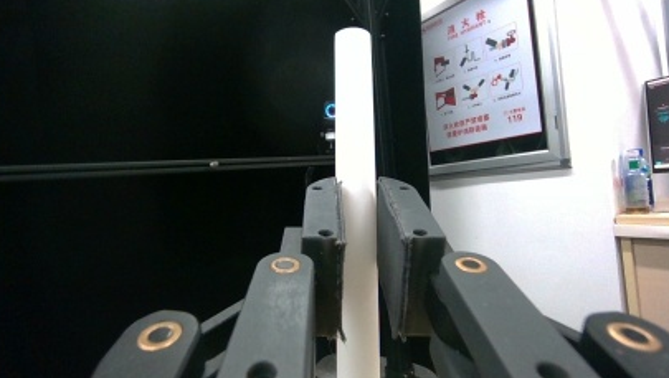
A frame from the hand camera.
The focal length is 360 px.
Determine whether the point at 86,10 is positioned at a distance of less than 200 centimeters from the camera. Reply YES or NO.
YES

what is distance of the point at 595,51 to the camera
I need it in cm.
115.1 centimeters

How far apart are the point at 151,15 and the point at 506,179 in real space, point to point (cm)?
136.7 centimeters

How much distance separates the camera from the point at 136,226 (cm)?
107.4 centimeters

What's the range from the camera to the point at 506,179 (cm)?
139.6 centimeters

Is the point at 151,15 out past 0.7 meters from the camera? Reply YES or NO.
YES

